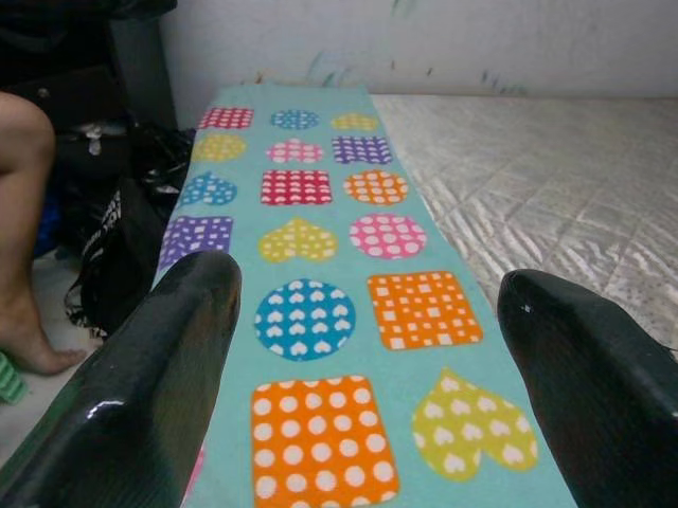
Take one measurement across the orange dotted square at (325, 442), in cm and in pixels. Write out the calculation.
Physical span ≈ 13.9 cm
Edge pixels: (252, 447), (387, 439)
Span in pixels = √((387 - 252)² + (447 - 439)²) = 135 px
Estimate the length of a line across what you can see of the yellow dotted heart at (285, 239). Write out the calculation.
Physical span ≈ 12.5 cm
Edge pixels: (259, 240), (336, 238)
Span in pixels = √((336 - 259)² + (240 - 238)²) = 77 px
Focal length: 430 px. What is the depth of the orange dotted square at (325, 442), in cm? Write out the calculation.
Depth = focal length × physical span / span in pixels = 430 × 13.9 / 135 = 44.3 cm
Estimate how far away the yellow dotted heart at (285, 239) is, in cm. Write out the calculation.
Depth = focal length × physical span / span in pixels = 430 × 12.5 / 77 = 69.8 cm
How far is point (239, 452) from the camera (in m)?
0.426
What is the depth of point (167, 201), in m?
0.932
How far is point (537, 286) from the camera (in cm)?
9.0
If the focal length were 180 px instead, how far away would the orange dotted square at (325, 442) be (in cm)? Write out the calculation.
Depth = focal length × physical span / span in pixels = 180 × 13.9 / 135 = 18.5 cm
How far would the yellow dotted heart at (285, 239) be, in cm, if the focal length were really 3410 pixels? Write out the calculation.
Depth = focal length × physical span / span in pixels = 3410 × 12.5 / 77 = 553.6 cm
